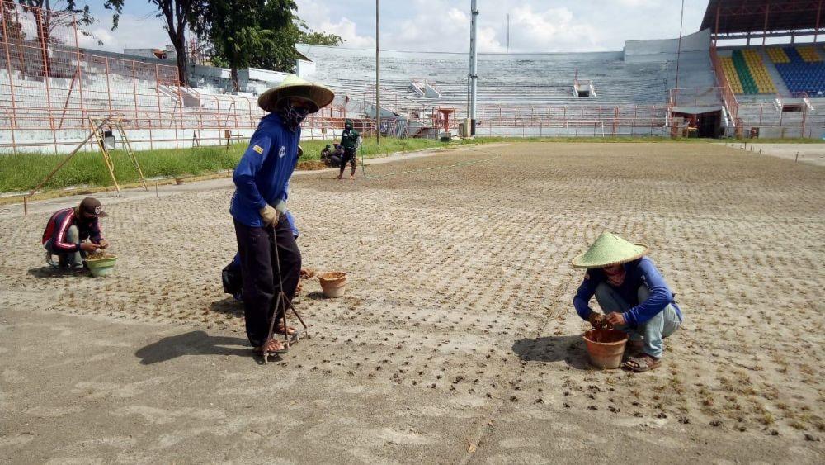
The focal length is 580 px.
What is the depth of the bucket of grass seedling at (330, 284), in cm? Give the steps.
Endpoints: (317, 277), (347, 277)
Real size ≈ 29.5 cm
Size in the image = 347 - 317 = 30 px
Depth = focal length * real size / size in the image = 580 * 29.5 / 30 = 570.3 cm
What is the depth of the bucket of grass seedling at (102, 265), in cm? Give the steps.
Endpoints: (84, 260), (116, 260)
Real size ≈ 35.3 cm
Size in the image = 116 - 84 = 32 px
Depth = focal length * real size / size in the image = 580 * 35.3 / 32 = 639.8 cm
